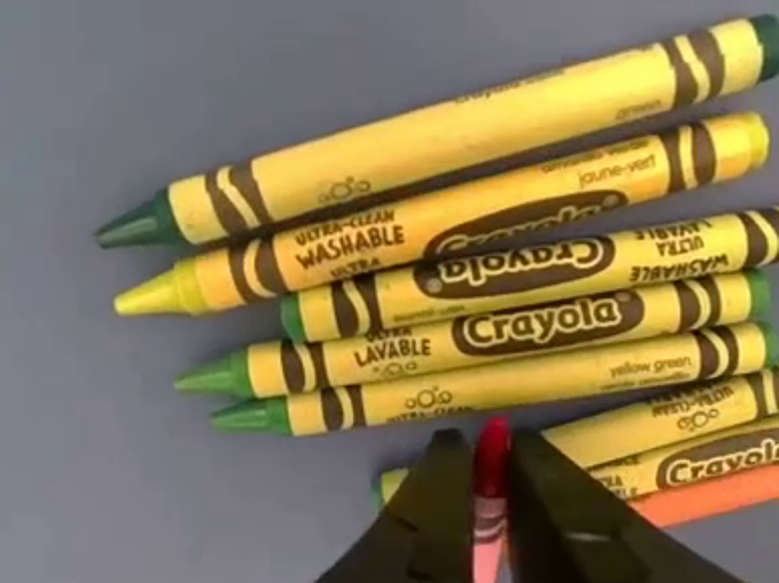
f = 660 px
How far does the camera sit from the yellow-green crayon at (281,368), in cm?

10.3 centimeters

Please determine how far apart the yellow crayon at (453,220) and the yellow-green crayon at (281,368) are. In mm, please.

35 millimeters

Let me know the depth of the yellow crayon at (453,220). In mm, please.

93 millimeters

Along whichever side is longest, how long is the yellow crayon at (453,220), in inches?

3.8 inches

